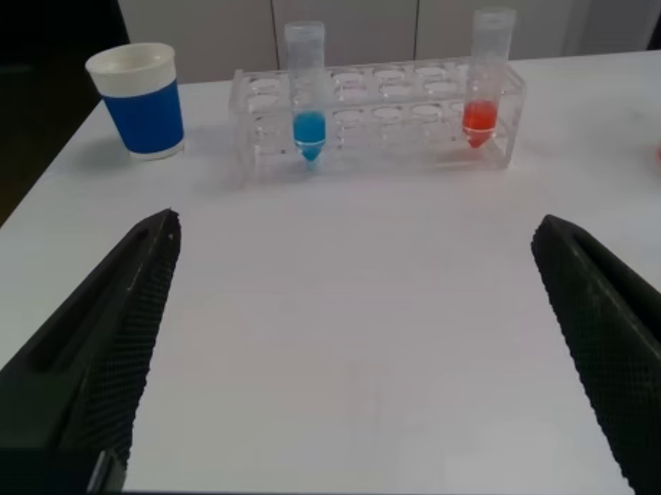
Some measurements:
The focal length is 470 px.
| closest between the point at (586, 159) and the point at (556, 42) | The point at (586, 159). |
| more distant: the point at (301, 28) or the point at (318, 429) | The point at (301, 28). |
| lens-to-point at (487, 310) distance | 11.5 inches. |
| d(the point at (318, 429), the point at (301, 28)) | 11.3 inches. |
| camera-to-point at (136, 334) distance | 3.5 inches. |
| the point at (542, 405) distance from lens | 9.6 inches. |
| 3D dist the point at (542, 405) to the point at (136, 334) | 8.8 inches. |
